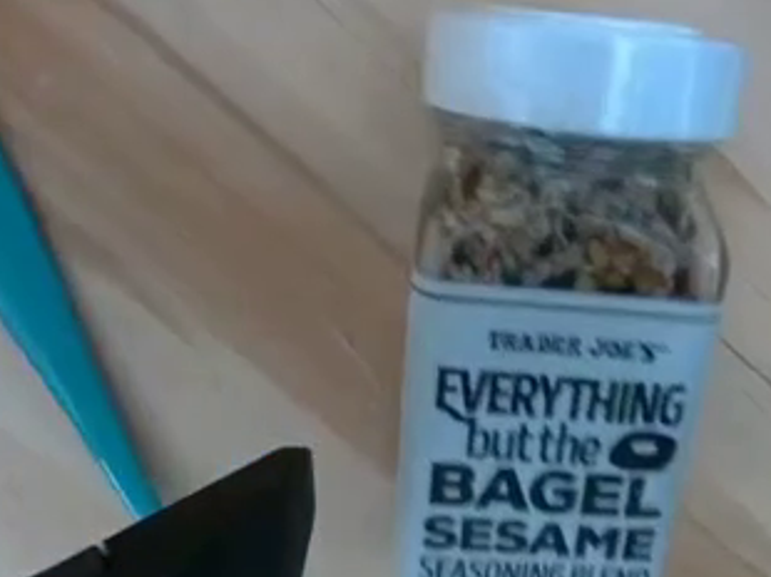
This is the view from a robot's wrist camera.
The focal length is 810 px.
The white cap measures 1.4 cm across.
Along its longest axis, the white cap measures 4.2 cm.
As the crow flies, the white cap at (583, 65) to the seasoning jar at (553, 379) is 4.0 cm.
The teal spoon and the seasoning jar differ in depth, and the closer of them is the seasoning jar.
